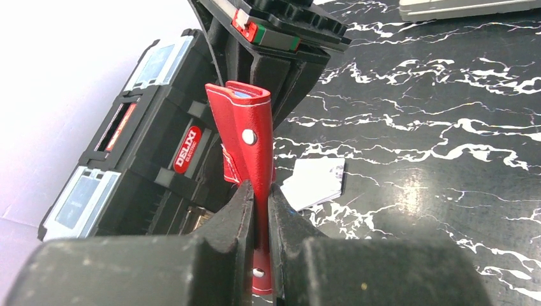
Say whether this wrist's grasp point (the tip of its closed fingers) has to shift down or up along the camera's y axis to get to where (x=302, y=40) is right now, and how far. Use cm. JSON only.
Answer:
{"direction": "up", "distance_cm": 7.7}

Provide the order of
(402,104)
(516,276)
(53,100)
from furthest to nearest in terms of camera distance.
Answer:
(53,100), (402,104), (516,276)

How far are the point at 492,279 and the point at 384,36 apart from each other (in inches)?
16.83

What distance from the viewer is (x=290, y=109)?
6.95 inches

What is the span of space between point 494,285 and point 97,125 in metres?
0.68

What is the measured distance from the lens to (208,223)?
0.09 meters

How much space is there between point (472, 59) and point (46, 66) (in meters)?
0.71

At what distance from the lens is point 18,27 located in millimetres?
455

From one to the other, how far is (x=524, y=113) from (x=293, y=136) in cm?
32.6

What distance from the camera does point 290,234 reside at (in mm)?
78

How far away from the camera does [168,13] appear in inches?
26.11

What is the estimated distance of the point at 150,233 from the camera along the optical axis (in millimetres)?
381

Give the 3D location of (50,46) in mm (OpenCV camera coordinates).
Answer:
(-386, -196, 490)

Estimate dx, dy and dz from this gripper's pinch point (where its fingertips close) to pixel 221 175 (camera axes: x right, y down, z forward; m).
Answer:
(-0.076, 0.018, 0.345)

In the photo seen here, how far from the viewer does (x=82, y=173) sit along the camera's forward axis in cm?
43.3

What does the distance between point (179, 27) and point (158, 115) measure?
0.40 metres

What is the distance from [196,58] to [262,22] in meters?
0.35

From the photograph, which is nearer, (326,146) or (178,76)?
(178,76)

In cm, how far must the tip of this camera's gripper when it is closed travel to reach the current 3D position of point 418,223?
28.5

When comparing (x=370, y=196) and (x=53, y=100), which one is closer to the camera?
(x=370, y=196)

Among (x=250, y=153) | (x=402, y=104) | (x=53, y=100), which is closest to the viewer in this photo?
(x=250, y=153)

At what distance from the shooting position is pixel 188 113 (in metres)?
0.43

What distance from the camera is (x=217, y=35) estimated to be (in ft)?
0.58

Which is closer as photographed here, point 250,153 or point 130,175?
point 250,153

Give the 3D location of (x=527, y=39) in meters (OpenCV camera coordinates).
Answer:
(0.367, -0.163, 0.383)

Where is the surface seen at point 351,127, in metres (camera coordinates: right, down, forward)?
(0.144, -0.047, 0.461)

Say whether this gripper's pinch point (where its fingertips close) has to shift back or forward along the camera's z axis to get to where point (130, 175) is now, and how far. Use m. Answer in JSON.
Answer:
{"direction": "forward", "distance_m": 0.222}
